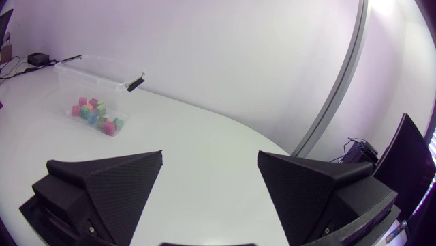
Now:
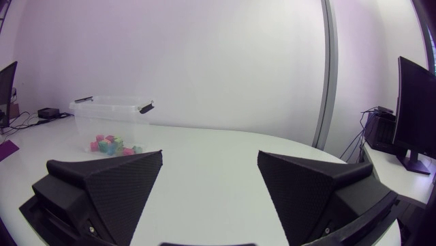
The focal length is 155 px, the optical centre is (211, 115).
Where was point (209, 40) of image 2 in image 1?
[223, 15]
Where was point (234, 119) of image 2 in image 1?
[225, 102]
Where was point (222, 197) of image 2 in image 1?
[194, 196]
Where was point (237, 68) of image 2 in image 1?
[244, 53]
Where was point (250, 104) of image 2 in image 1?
[245, 93]
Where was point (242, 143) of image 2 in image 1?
[226, 133]
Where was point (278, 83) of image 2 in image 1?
[281, 80]
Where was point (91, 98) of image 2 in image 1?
[80, 57]
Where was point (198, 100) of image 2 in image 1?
[194, 74]
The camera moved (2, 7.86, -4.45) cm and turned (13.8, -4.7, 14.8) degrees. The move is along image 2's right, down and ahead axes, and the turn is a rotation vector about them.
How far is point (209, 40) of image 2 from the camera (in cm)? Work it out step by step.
Same point in image 1: (223, 15)
Lens distortion: too large to triangulate
Estimated depth ≈ 71.3 cm
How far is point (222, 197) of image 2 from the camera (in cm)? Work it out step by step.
Same point in image 1: (194, 196)
Lens distortion: too large to triangulate
Estimated depth ≈ 32.1 cm
